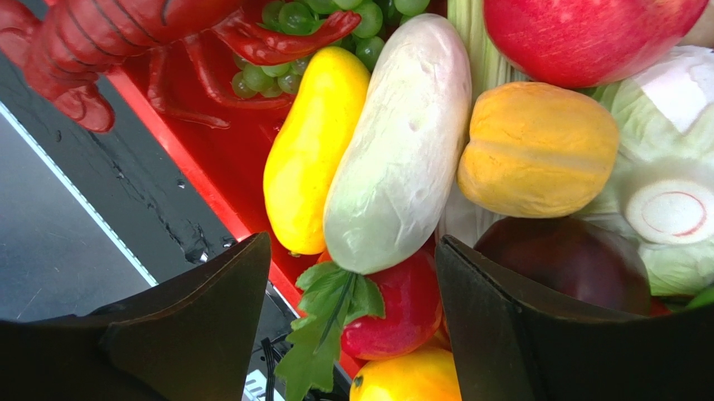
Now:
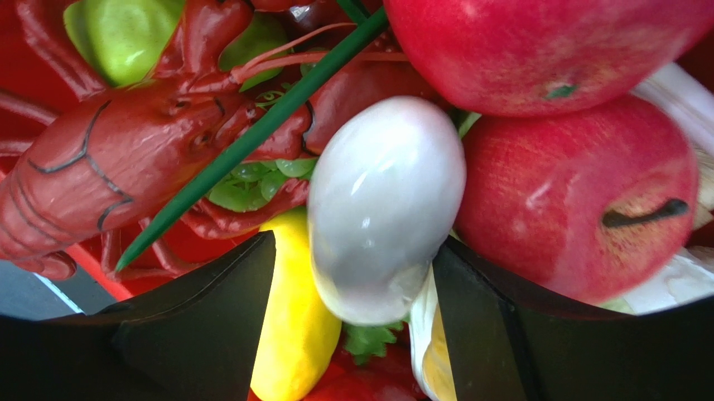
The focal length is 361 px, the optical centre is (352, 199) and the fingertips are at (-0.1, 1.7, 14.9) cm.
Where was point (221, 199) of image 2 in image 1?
[269, 23]
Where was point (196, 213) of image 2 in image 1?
[246, 34]
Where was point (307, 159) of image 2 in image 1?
out of view
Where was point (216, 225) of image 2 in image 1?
[264, 44]
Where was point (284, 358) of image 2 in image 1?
[305, 190]
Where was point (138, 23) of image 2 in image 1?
out of view
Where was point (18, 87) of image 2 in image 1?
out of view
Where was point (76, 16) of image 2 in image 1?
out of view
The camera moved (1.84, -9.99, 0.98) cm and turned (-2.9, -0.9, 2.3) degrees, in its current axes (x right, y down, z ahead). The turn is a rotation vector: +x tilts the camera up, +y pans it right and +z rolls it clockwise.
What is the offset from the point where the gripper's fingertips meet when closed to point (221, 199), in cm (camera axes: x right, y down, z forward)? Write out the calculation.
In image 1: (269, 23)
Lens distortion: small
With the camera's turn undone = (269, 23) rotated by (2.9, 0.9, -2.3) degrees = (265, 4)
Shift in y = 4 − 199 = -195 px
Pixels from centre = 4 − 199 = -195 px
Depth = (focal length × move down − pixels from centre × move ahead) / shift = (361 × (-9.99) − (-195) × 0.98) / (-195) = (-3606.39 − (-191.1)) / (-195) = -3415.29 / (-195) = 17.5 cm
Right of the camera = (x − centre x) × depth / focal length = (221 − 352) × 17.5 / 361 = -6.4 cm
Down from the camera = (y − centre y) × depth / focal length = (199 − 199) × 17.5 / 361 = 0.0 cm
From the fingertips = (right, down, depth) − fingertips = (-6.4, 0.0, 17.5) − (-0.1, 1.7, 14.9) = (-6.3, -1.7, 2.6) cm
Between the fingers? no
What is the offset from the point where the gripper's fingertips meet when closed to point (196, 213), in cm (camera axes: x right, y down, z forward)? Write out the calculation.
In image 1: (246, 34)
Lens distortion: small
With the camera's turn undone = (246, 34) rotated by (2.9, 0.9, -2.3) degrees = (243, 17)
Shift in y = 17 − 213 = -196 px
Pixels from centre = 17 − 199 = -182 px
Depth = (focal length × move down − pixels from centre × move ahead) / shift = (361 × (-9.99) − (-182) × 0.98) / (-196) = (-3606.39 − (-178.36)) / (-196) = -3428.03 / (-196) = 17.5 cm
Right of the camera = (x − centre x) × depth / focal length = (196 − 352) × 17.5 / 361 = -7.6 cm
Down from the camera = (y − centre y) × depth / focal length = (213 − 199) × 17.5 / 361 = 0.7 cm
From the fingertips = (right, down, depth) − fingertips = (-7.6, 0.7, 17.5) − (-0.1, 1.7, 14.9) = (-7.5, -1.0, 2.6) cm
Between the fingers? no
